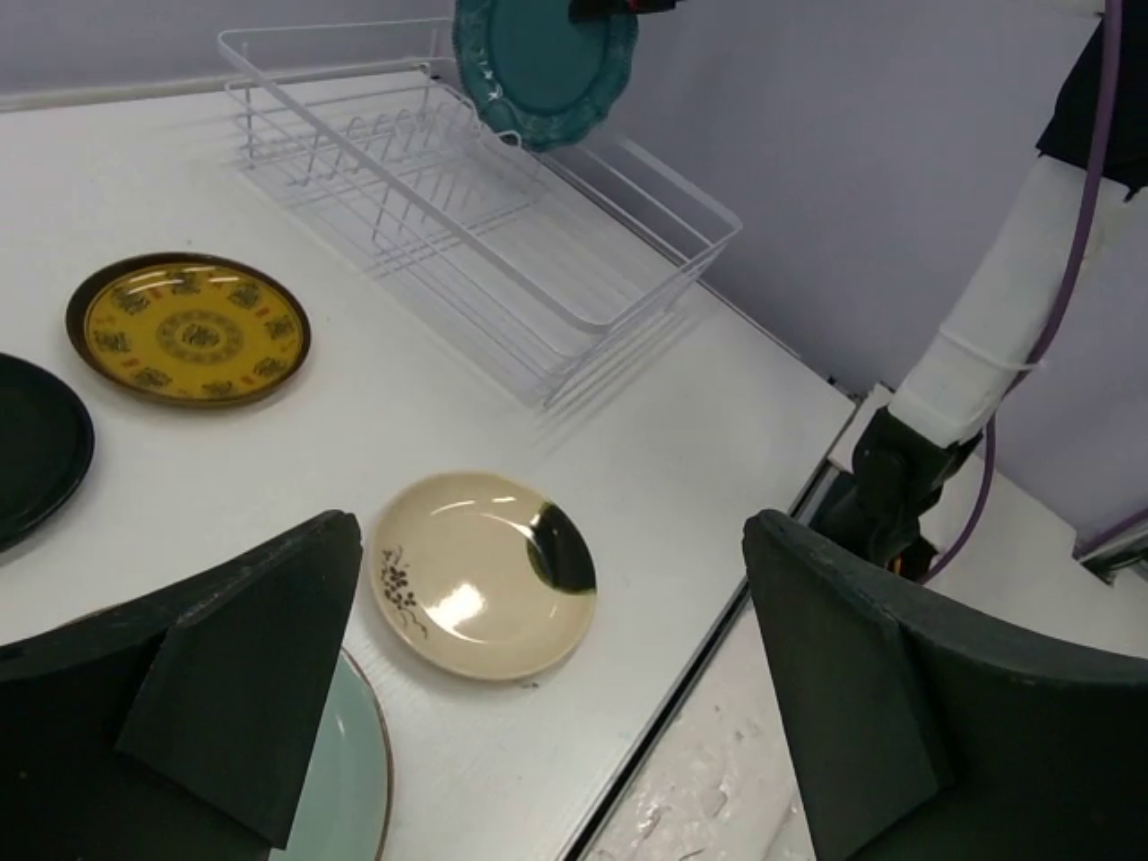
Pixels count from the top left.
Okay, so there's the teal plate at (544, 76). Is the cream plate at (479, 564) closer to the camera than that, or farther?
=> closer
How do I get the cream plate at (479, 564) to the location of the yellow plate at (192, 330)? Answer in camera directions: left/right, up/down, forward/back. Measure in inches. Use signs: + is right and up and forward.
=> -8.2, 6.3, 1.1
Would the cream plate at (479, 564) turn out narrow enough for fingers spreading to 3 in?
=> no
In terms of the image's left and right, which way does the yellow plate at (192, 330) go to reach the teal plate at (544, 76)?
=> right
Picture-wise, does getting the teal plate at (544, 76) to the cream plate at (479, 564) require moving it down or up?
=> down
